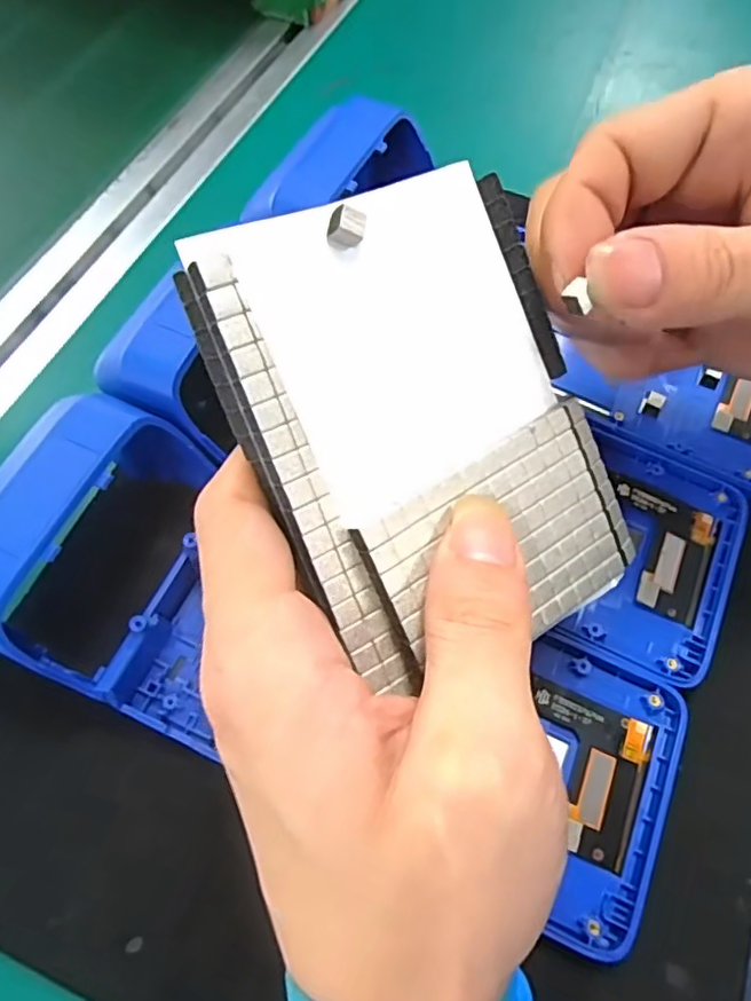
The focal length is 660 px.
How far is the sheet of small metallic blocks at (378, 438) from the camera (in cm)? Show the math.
Endpoints: (242, 222), (416, 695)
True size ≈ 12.3 cm
Size in pixels = √((416 - 242)² + (695 - 222)²) = 504 px
Distance = focal length · true size / size in pixels = 660 · 12.3 / 504 = 16.1 cm
